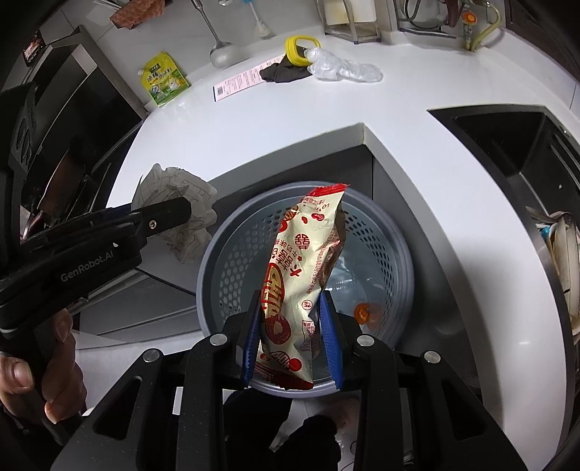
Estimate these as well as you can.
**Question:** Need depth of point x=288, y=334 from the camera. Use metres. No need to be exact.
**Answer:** ~0.11 metres

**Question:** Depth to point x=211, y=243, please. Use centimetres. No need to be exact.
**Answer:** ~30 centimetres

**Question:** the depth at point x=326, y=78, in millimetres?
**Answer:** ~289 millimetres

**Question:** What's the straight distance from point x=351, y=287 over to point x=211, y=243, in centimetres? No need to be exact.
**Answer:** ~31 centimetres

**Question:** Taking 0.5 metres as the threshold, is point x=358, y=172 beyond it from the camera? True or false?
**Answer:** false

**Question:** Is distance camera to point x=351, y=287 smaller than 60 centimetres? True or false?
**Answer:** true

